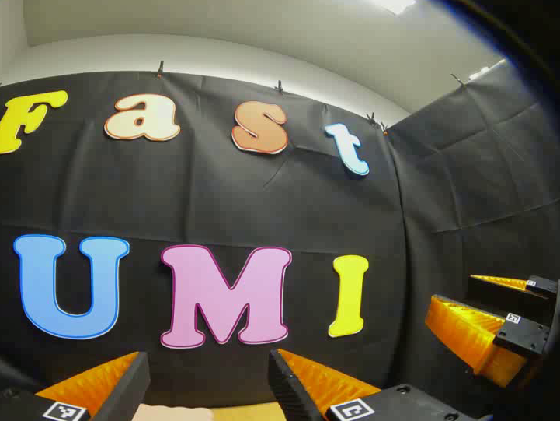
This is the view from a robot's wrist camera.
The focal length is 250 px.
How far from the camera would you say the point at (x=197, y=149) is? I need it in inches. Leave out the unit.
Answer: 27.7
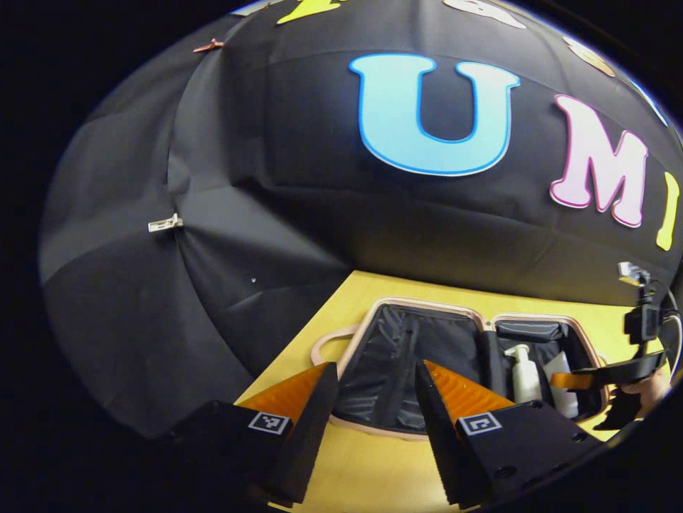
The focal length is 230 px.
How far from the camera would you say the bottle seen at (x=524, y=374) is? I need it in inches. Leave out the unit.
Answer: 9.1
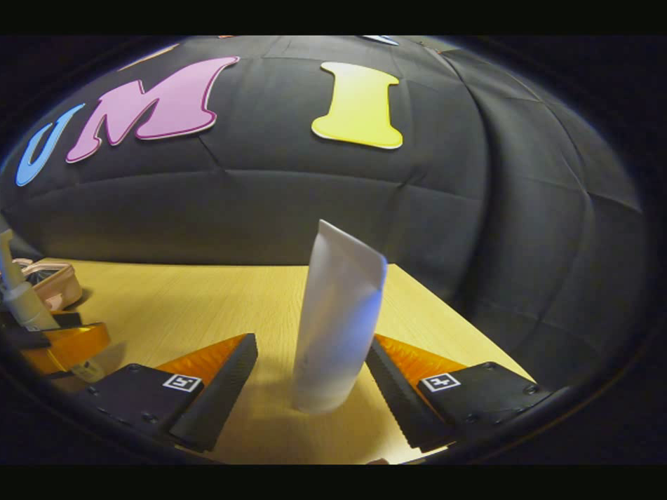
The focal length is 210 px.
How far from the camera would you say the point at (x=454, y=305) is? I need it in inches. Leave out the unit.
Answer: 23.9
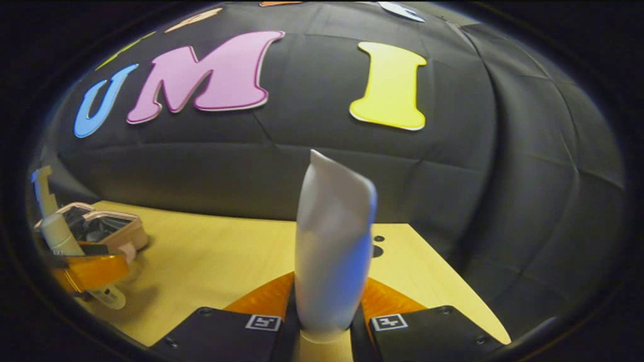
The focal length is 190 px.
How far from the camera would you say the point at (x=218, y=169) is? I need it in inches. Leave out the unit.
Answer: 15.3
